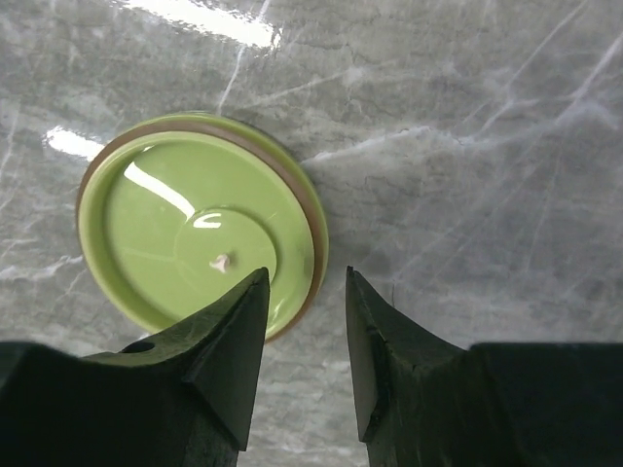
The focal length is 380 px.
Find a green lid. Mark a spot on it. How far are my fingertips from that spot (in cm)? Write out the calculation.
Where the fingertips would meet: at (304, 279), depth ≈ 14.9 cm
Green lid: at (175, 223), depth ≈ 16.7 cm
Ahead = object depth - fingertip depth = 16.7 - 14.9 = 1.8 cm
Right of the fingertips ≈ -5.7 cm
Down from the fingertips ≈ -2.2 cm
Straight-line distance = √(ahead² + right² + down²) = √(1.8² + (-5.7)² + (-2.2)²) = 6.4 cm
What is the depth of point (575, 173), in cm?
15.6
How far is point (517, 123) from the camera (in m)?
0.150
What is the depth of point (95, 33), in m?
0.151
